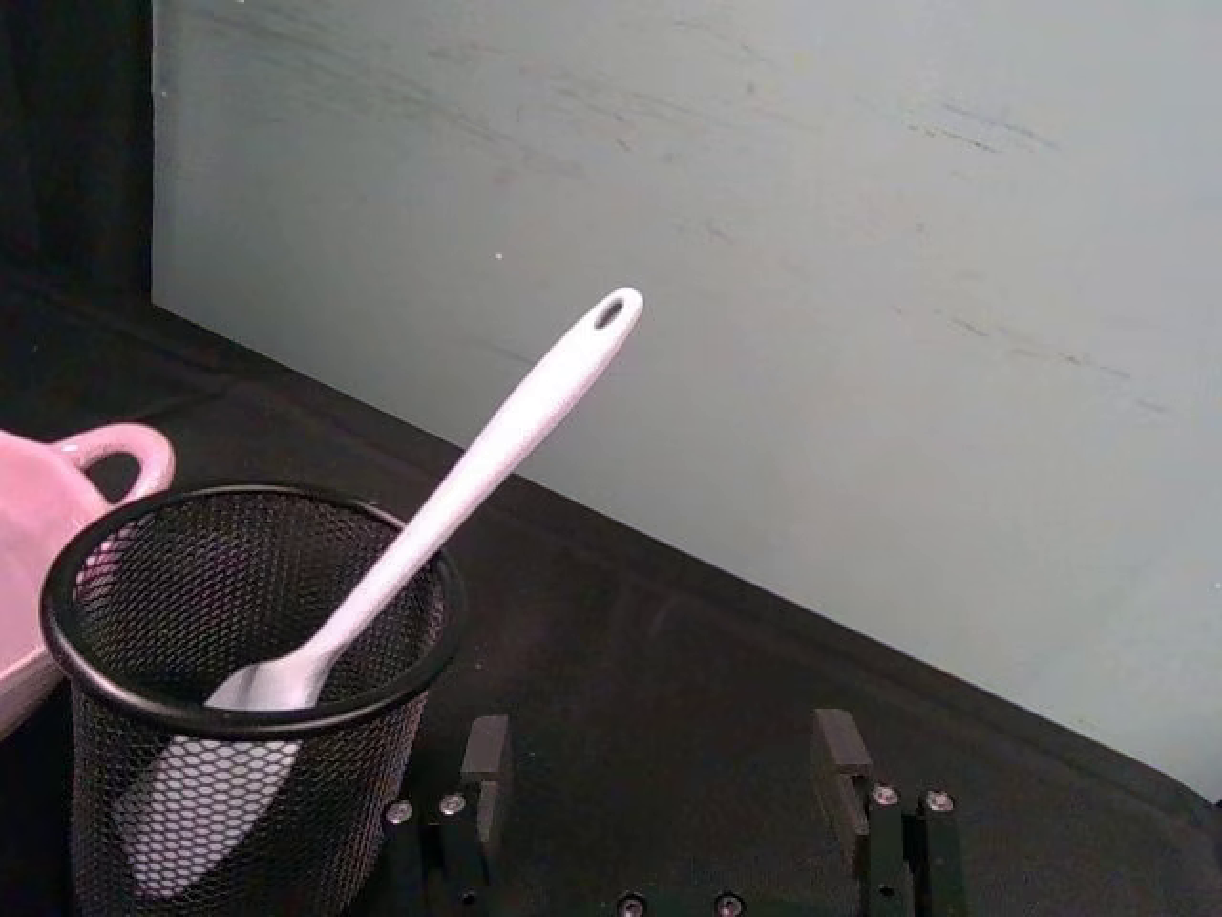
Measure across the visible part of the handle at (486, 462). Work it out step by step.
True size ≈ 12.9 cm
Edge pixels: (317, 657), (636, 292)
Apparent size = √((636 - 317)² + (657 - 292)²) = 485 px
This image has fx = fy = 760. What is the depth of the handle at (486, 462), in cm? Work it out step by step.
Depth = focal length · true size / apparent size = 760 · 12.9 / 485 = 20.2 cm
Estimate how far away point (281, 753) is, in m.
0.153
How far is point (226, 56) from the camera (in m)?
0.742
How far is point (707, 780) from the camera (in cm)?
31.0
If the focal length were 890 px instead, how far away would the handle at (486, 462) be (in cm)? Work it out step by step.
Depth = focal length · true size / apparent size = 890 · 12.9 / 485 = 23.7 cm
